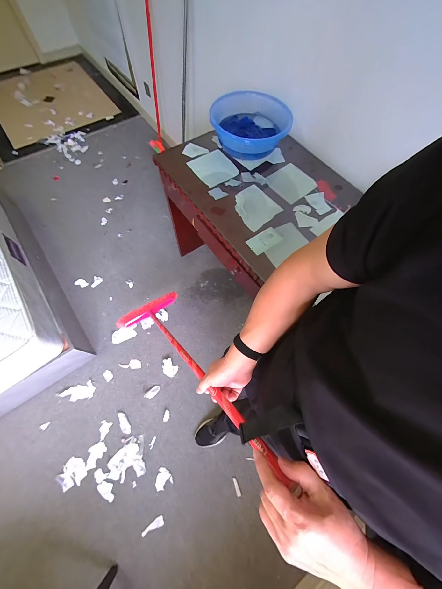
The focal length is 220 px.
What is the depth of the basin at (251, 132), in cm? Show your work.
Edge pixels: (210, 122), (293, 122)
Actual size ≈ 34.4 cm
Size in pixels = 293 − 210 = 83 px
Depth = focal length × actual size / size in pixels = 220 × 34.4 / 83 = 91.2 cm
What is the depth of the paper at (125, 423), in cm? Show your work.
Edge pixels: (119, 412), (128, 434)
Actual size ≈ 13.2 cm
Size in pixels = √((128 − 119)² + (434 − 412)²) = 24 px
Depth = focal length × actual size / size in pixels = 220 × 13.2 / 24 = 121.0 cm
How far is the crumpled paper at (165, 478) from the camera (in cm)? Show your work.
Edge pixels: (163, 467), (163, 491)
Actual size ≈ 12.0 cm
Size in pixels = 491 − 467 = 24 px
Depth = focal length × actual size / size in pixels = 220 × 12.0 / 24 = 110.0 cm
